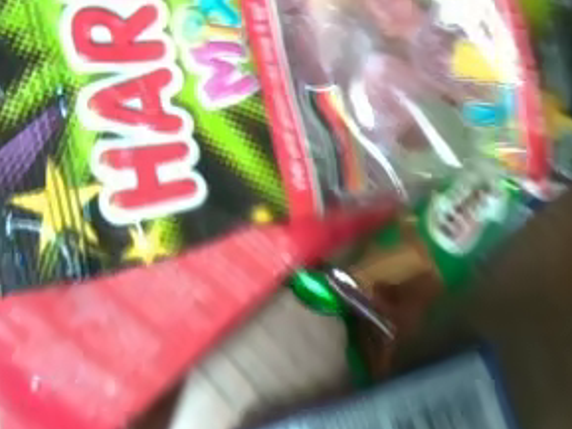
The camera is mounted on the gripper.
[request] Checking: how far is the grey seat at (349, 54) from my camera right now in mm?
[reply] I can't tell, because I don't see any grey seat.
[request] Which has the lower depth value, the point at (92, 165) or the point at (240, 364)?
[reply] For the point at (92, 165) versus the point at (240, 364), closer to the camera is the point at (92, 165).
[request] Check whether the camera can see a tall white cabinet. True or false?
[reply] False.
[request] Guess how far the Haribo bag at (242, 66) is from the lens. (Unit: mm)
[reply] The distance between the lens and the Haribo bag at (242, 66) is 162 millimetres.
